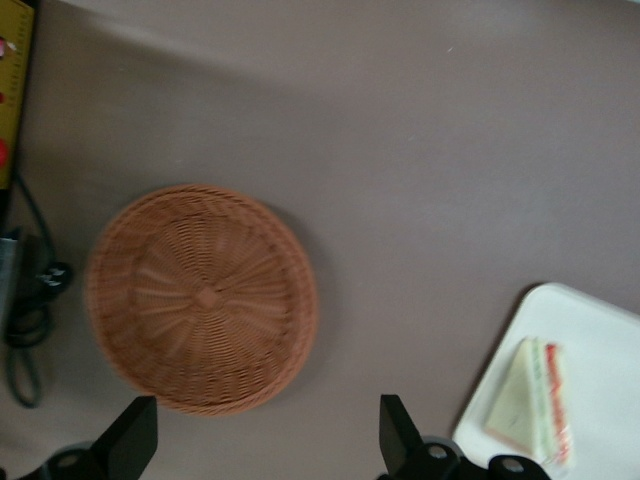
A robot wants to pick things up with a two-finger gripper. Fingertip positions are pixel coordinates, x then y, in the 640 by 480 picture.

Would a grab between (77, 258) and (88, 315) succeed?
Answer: No

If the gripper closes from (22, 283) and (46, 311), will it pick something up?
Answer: No

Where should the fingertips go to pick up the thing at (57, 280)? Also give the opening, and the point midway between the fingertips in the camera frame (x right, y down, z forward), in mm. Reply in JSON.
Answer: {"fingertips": [[37, 267], [69, 292]], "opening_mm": 53, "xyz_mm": [-360, 47, 516]}

